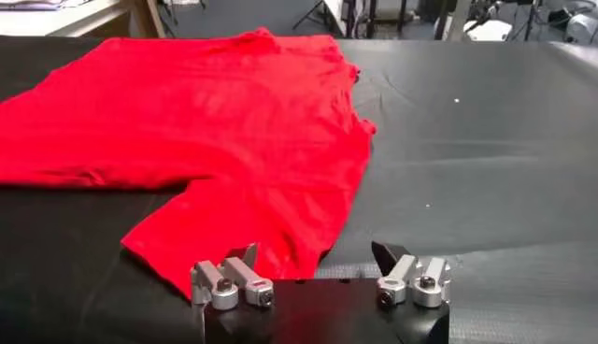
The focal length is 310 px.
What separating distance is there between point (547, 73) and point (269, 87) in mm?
443

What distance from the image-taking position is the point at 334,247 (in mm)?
258

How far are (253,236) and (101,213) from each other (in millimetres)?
161

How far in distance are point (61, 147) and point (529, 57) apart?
2.348ft

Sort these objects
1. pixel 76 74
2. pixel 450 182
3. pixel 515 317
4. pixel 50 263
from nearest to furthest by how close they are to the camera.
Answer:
pixel 515 317, pixel 50 263, pixel 450 182, pixel 76 74

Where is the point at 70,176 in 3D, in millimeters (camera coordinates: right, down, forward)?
(-236, -1, 312)

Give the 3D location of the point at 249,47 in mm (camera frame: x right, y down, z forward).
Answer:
(-87, -224, 529)

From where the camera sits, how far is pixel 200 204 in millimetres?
268

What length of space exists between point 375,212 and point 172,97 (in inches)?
12.11

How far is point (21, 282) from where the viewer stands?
0.239 m

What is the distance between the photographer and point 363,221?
0.278 meters

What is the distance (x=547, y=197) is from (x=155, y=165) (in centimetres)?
38.5

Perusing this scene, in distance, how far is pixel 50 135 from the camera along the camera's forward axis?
35.0 cm

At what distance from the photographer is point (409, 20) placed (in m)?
3.288

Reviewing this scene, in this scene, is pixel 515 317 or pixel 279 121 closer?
pixel 515 317

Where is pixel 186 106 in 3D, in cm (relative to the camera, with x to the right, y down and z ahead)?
(-14.8, -9.2, 39.7)

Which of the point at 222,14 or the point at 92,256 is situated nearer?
the point at 92,256

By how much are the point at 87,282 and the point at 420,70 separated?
52.0 centimetres

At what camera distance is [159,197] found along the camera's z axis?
30.5cm

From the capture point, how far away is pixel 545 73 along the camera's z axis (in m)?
0.486

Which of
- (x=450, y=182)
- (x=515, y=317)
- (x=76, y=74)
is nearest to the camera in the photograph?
(x=515, y=317)

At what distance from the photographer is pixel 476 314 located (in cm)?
21.4
